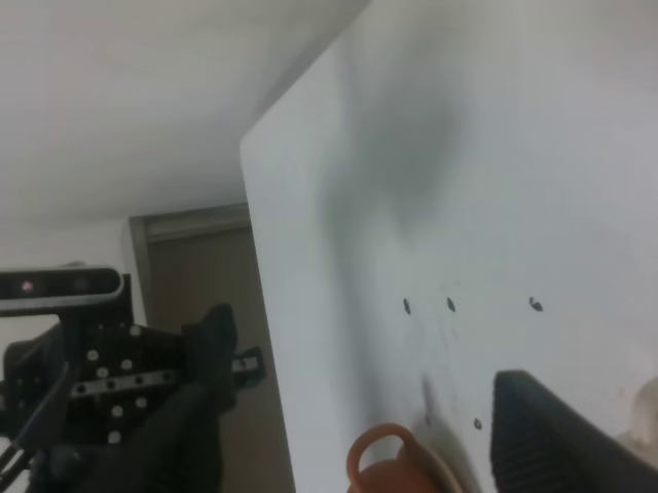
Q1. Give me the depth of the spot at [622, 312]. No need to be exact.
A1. Its depth is about 27 cm.

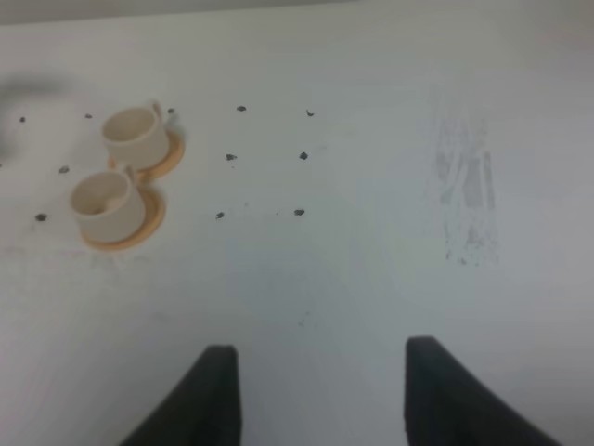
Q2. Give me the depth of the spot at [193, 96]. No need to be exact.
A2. Its depth is about 61 cm.

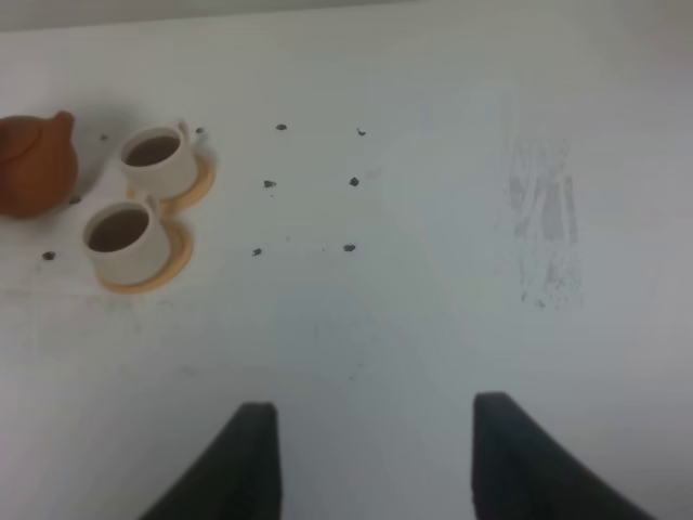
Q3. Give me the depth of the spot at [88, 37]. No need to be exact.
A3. Its depth is about 75 cm.

